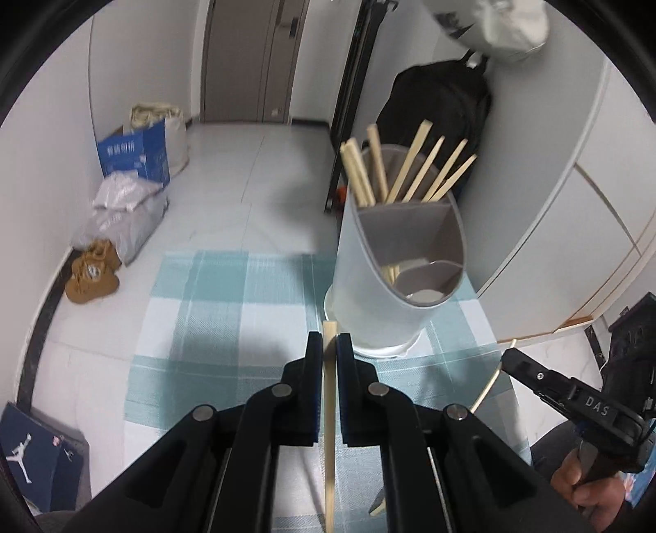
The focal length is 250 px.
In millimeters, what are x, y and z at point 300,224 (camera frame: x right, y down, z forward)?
(-117, -237, 1068)

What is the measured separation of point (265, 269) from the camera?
331 millimetres

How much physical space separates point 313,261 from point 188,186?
3.795 feet

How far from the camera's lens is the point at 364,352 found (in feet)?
0.87

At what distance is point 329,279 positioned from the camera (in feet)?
1.12

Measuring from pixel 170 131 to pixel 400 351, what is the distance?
1.42m

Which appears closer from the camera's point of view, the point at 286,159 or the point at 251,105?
the point at 286,159

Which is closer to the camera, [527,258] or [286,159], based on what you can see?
[527,258]

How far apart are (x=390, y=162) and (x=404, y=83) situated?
12.59 inches

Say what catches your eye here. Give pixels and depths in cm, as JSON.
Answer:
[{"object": "teal-and-white checked cloth", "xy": [230, 312], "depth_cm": 27.8}, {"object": "chopstick", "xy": [329, 431], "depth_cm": 12.0}, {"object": "grey holder", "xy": [394, 263], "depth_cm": 24.2}]

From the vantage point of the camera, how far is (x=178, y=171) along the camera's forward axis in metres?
1.21

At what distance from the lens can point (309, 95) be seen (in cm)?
183.7

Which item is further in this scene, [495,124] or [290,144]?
[290,144]

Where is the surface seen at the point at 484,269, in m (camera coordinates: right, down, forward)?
(0.274, -0.018, 0.381)

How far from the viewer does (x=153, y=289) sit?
10.59 inches

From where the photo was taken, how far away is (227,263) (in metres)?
0.32

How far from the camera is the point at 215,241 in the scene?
0.92 meters

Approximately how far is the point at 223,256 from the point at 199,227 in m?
0.76
